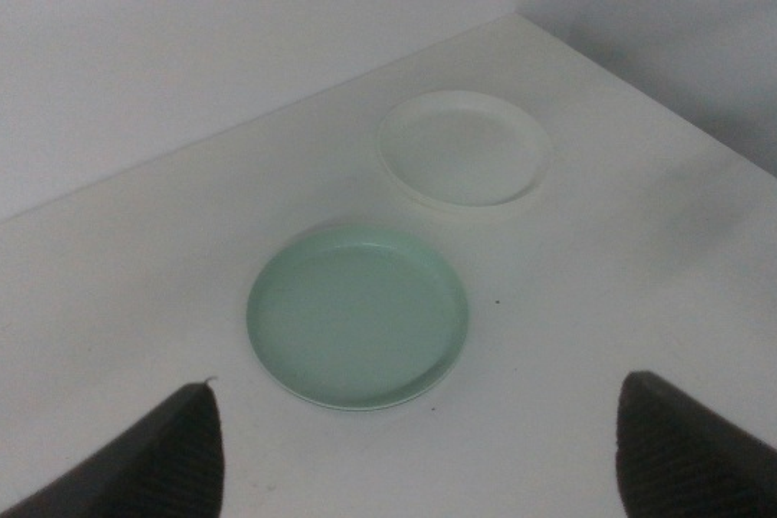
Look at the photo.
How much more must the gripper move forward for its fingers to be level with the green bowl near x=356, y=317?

398 mm

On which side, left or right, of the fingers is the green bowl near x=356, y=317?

left

